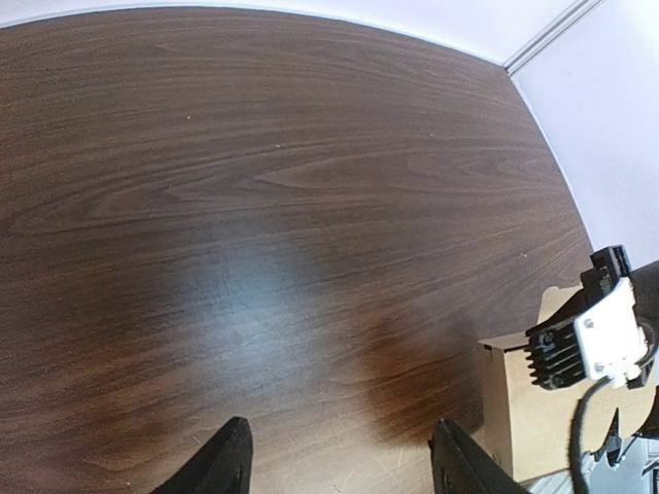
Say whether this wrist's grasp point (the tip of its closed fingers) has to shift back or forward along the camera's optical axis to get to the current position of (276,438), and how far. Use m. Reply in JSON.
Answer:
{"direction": "forward", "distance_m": 0.145}

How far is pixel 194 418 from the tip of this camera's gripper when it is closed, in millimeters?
174

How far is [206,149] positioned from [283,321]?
166 mm

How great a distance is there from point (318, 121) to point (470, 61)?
44.0 centimetres

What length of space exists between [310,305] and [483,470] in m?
0.229

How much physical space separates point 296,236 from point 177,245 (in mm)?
101

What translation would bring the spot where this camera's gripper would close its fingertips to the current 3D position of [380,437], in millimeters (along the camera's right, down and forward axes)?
(36, 104, 180)

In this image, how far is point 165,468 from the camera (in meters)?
0.195

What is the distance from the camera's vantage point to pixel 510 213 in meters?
0.460

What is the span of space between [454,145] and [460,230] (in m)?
0.134

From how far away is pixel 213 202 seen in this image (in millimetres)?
275

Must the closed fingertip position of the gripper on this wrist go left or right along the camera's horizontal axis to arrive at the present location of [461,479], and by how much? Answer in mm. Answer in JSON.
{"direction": "right", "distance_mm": 28}

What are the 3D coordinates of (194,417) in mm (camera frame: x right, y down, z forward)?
(-104, 115, 217)

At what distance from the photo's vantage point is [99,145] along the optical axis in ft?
0.788

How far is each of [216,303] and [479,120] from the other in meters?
0.486

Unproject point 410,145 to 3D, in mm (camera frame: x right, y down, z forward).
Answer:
(88, -137, 405)

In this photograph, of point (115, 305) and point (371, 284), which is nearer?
point (115, 305)

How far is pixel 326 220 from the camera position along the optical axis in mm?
318

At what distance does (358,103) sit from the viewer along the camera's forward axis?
1.274 ft

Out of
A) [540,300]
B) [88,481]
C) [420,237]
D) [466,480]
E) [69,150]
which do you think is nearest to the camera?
[466,480]

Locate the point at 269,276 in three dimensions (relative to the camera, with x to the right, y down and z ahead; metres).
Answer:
(-0.056, 0.015, 0.278)

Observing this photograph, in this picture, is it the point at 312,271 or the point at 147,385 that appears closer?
the point at 147,385

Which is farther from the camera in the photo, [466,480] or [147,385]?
[147,385]

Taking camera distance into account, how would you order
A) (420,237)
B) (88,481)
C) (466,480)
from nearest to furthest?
1. (466,480)
2. (88,481)
3. (420,237)

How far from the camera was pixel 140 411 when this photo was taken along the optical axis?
0.662ft

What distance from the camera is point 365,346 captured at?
29.5 centimetres

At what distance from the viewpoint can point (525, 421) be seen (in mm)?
202
